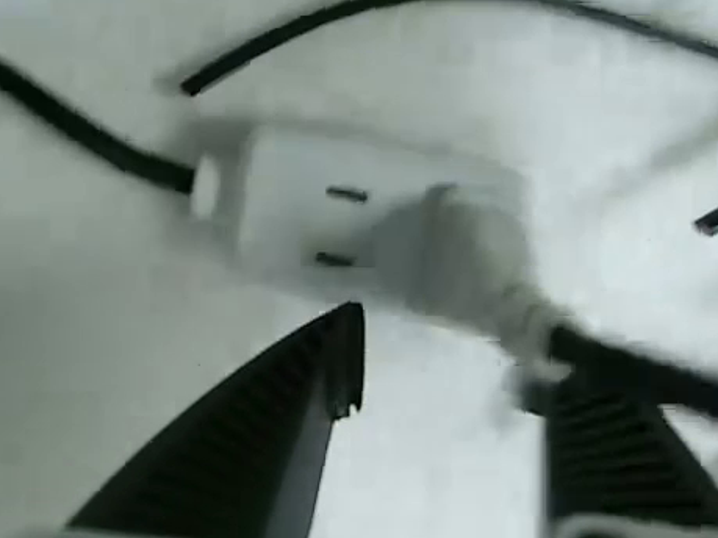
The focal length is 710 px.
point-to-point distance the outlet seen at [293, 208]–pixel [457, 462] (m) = 0.06
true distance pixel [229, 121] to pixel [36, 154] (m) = 0.03
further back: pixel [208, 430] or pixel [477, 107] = pixel [477, 107]
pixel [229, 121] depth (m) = 0.13
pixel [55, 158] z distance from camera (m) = 0.13
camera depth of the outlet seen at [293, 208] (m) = 0.12
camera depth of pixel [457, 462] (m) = 0.15
